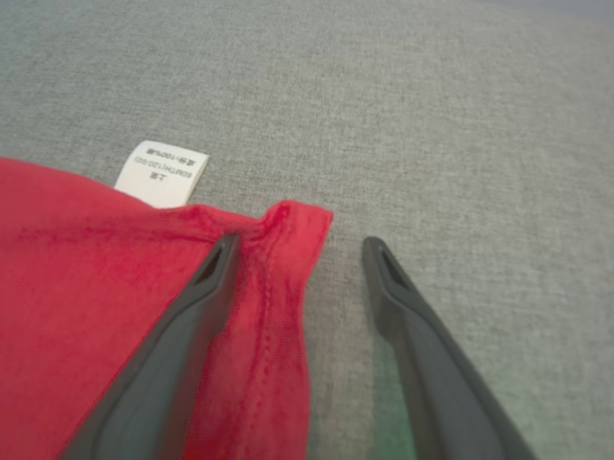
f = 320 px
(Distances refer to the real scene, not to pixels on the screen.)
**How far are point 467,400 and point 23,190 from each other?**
roughly 140 mm

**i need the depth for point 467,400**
roughly 59 mm

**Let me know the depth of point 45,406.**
roughly 76 mm

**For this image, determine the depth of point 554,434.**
roughly 81 mm

